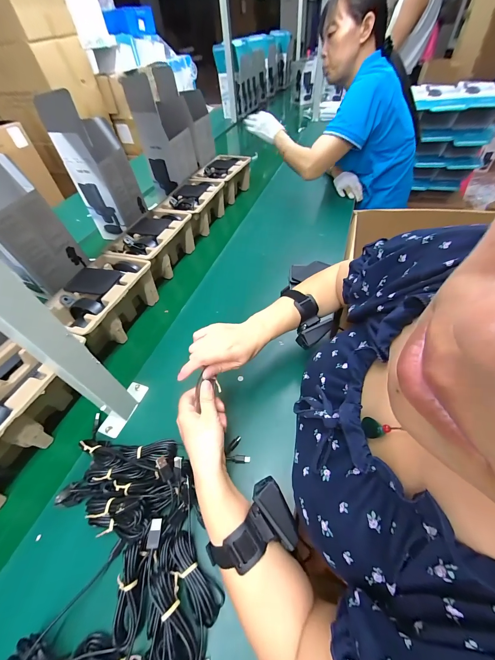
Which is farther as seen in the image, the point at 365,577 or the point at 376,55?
the point at 376,55

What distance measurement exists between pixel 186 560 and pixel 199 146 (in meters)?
1.14

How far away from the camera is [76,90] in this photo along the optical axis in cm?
148.6

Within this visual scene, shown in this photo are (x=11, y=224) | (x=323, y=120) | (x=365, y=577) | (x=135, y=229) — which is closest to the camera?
(x=365, y=577)

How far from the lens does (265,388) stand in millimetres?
473

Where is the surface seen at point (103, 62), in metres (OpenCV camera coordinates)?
(-0.959, -1.781, 1.702)

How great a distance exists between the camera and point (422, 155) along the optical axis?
121.2 cm

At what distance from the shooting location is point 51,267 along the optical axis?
651mm

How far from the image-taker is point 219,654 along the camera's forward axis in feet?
0.91

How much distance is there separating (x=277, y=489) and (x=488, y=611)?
0.20m

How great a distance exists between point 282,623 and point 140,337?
530mm

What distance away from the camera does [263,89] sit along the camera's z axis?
1.95 metres

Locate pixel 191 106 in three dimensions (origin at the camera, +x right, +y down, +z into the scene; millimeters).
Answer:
(-200, -802, 917)

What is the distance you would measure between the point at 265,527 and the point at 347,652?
0.12 m

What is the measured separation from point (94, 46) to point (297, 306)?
239.6 cm

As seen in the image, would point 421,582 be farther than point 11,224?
No

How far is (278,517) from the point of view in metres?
0.29

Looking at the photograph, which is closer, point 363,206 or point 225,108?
point 363,206

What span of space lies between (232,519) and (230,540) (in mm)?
18

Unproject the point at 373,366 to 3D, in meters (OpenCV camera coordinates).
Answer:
(0.120, 0.035, 0.245)

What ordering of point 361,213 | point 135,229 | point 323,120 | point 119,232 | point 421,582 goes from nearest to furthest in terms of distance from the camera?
1. point 421,582
2. point 135,229
3. point 361,213
4. point 119,232
5. point 323,120

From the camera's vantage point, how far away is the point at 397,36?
1274 millimetres

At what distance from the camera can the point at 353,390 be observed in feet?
0.81
